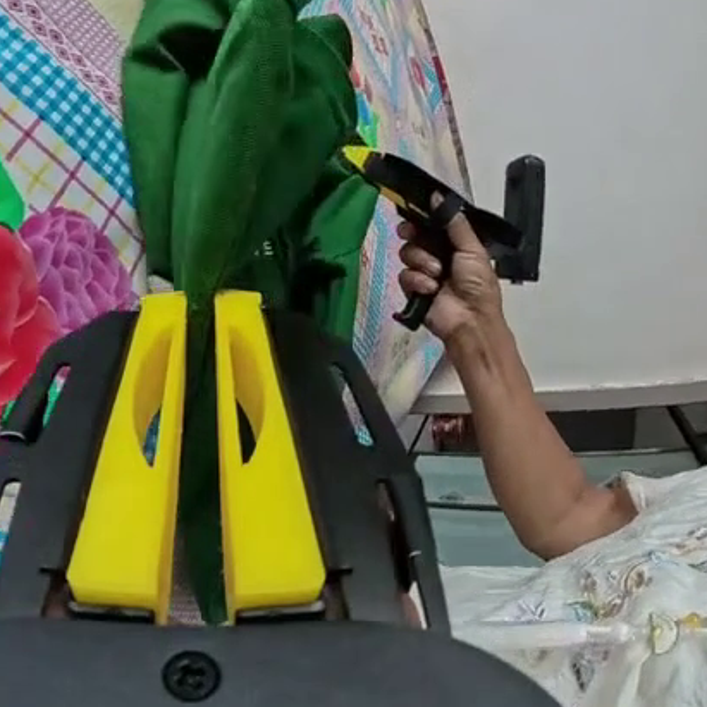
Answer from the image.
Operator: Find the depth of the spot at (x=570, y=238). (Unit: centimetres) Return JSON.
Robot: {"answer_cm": 135.0}
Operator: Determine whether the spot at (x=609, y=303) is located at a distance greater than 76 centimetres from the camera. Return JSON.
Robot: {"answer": true}
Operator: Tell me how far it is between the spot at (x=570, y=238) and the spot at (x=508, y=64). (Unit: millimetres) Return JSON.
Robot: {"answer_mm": 515}
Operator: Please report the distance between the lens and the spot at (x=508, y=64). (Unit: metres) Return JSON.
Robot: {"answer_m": 1.231}
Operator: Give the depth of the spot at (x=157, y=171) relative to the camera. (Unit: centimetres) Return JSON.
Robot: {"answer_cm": 22.0}
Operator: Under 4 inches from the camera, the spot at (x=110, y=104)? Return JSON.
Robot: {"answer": false}
